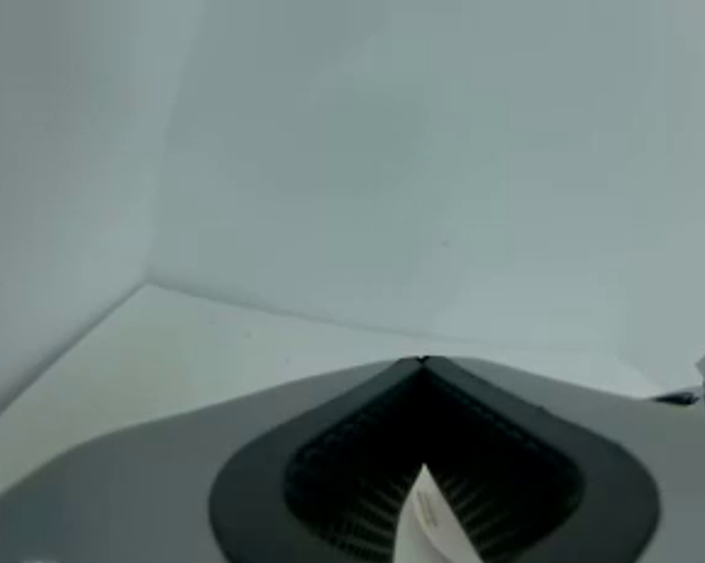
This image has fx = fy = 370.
Can you tell how far point (659, 64) is from the camera, in cm? Roughly is fine. Write numbers in words.
=> forty centimetres
What is the depth value of point (271, 157), in cm? Roughly is fine. Write numbers in words.
=> forty-six centimetres
Is point (291, 137) less than 20 centimetres away from where the picture was taken? (yes/no)
=> no
Estimate how far from the lens point (113, 37) is. Use cm. Roughly is fine. Write numbers in words.
=> thirty centimetres
Given point (96, 93) and point (211, 291), return the one closer to the camera.
=> point (96, 93)
